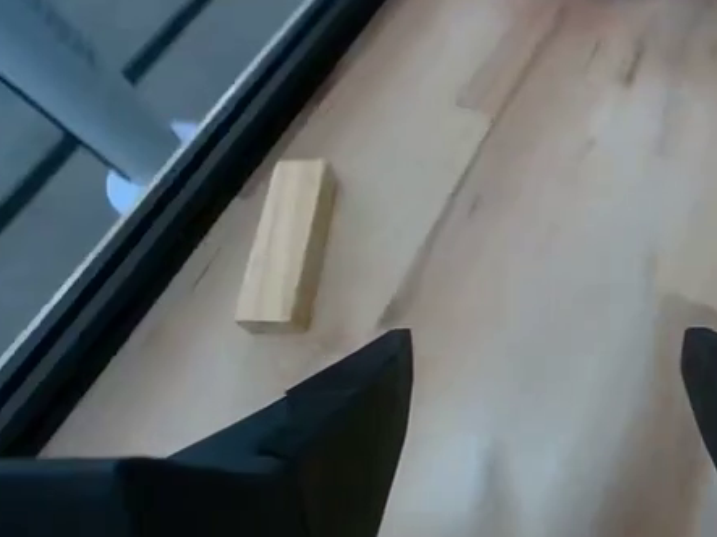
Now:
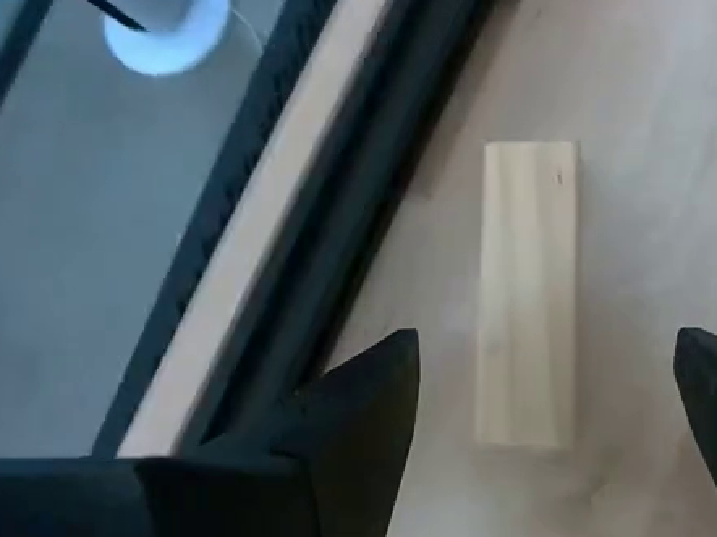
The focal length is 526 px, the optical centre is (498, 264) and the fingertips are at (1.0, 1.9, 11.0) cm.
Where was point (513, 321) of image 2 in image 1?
[272, 250]
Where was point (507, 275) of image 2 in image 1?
[272, 227]
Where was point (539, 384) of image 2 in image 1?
[280, 283]
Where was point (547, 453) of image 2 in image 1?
[290, 339]
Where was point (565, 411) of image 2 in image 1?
[292, 297]
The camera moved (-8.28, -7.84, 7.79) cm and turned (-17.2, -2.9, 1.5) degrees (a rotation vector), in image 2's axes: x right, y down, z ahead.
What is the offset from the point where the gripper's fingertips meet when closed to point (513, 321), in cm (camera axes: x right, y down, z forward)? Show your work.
Same point in image 1: (272, 250)
Lens distortion: small
Without the rotation = (272, 250) rotated by (17.2, 2.9, -1.5) degrees = (290, 94)
Disparity in y = 94 - 321 = -227 px
Pixels from centre = 94 - 264 = -170 px
Depth = (focal length * move down - pixels from centre * move ahead) / disparity = (526 * (-7.84) - (-170) * 7.79) / (-227) = (-4123.84 - (-1324.3)) / (-227) = -2799.54 / (-227) = 12.3 cm
Right of the camera = (x - centre x) * depth / focal length = (513 - 498) * 12.3 / 526 = 0.4 cm
Down from the camera = (y - centre y) * depth / focal length = (321 - 264) * 12.3 / 526 = 1.3 cm
Offset = (right, down, depth) - fingertips = (0.4, 1.3, 12.3) - (1.0, 1.9, 11.0) = (-0.6, -0.6, 1.3) cm
Would the fingertips close on that exact spot? maybe
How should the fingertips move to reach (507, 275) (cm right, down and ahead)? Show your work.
Same point in image 1: (272, 227)
Lens distortion: small
Without the rotation = (272, 227) rotated by (17.2, 2.9, -1.5) degrees = (286, 68)
Disparity in x = 286 - 507 = -221 px
Pixels from centre = 286 - 498 = -212 px
Depth = (focal length * move right - pixels from centre * move ahead) / disparity = (526 * (-8.28) - (-212) * 7.79) / (-221) = (-4355.28 - (-1651.48)) / (-221) = -2703.8 / (-221) = 12.2 cm
Right of the camera = (x - centre x) * depth / focal length = (507 - 498) * 12.2 / 526 = 0.2 cm
Down from the camera = (y - centre y) * depth / focal length = (275 - 264) * 12.2 / 526 = 0.3 cm
Offset = (right, down, depth) - fingertips = (0.2, 0.3, 12.2) - (1.0, 1.9, 11.0) = (-0.8, -1.6, 1.2) cm
Would the fingertips close on that exact spot? no
